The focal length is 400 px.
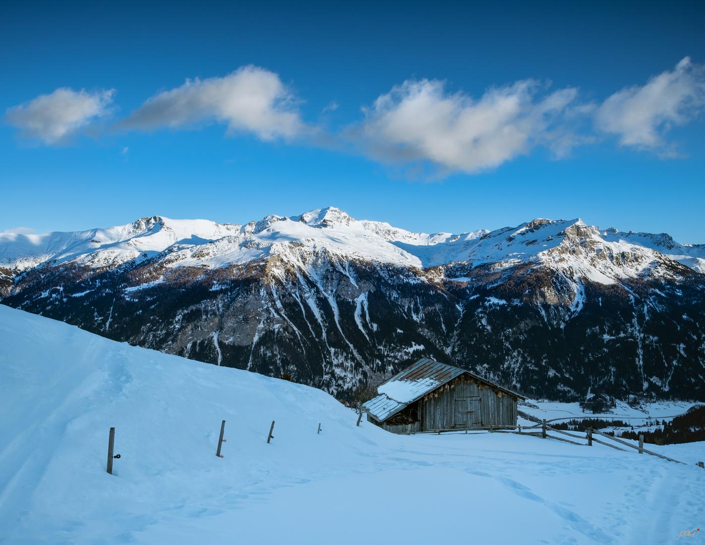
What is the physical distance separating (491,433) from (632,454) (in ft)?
38.2

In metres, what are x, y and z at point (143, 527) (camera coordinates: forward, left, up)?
(8.88, 4.65, -5.68)

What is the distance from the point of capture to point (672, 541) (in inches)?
405

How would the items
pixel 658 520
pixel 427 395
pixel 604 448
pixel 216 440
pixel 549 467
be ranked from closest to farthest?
pixel 658 520 → pixel 216 440 → pixel 549 467 → pixel 604 448 → pixel 427 395

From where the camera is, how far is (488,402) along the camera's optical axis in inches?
1629

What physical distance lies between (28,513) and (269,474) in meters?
7.73

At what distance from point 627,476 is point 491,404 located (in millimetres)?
24753

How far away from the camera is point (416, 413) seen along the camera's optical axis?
4012 cm

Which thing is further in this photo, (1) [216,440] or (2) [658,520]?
(1) [216,440]

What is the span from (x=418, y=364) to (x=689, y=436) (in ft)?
127

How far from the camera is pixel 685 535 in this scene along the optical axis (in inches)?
421

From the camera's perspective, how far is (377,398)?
47.2 metres

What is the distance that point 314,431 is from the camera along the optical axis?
21.0 metres

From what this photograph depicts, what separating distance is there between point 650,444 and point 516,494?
2437cm

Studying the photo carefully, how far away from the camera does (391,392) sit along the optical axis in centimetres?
4600

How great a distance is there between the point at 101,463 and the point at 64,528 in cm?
285

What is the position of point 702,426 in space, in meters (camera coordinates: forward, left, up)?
(67.06, -59.03, -25.88)

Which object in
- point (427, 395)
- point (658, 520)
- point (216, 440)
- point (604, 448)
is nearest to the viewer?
point (658, 520)

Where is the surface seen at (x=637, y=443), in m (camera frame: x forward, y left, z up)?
(35.25, -25.22, -15.12)

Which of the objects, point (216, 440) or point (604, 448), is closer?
point (216, 440)

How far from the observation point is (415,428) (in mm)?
39656

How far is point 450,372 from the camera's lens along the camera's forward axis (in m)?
41.5

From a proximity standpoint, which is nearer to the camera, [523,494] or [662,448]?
[523,494]
